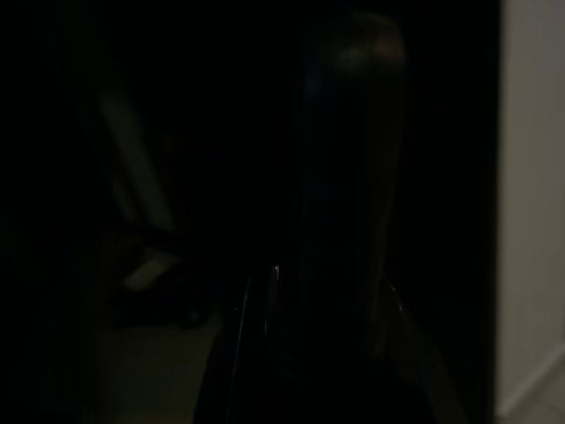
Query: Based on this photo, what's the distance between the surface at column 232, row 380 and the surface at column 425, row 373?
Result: 3.5 cm
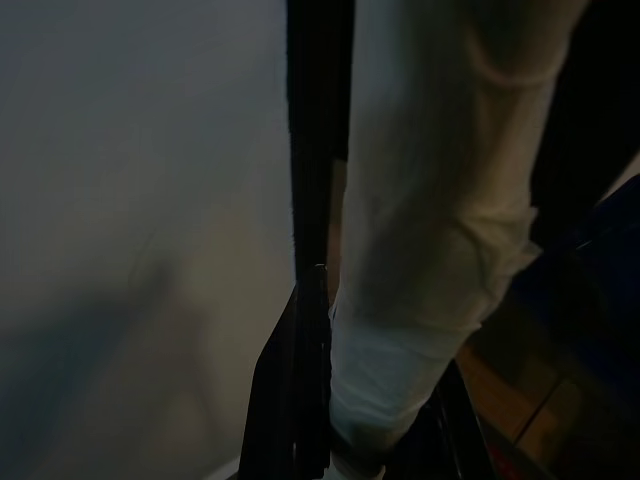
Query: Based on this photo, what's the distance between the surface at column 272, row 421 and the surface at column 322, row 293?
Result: 2.6 cm
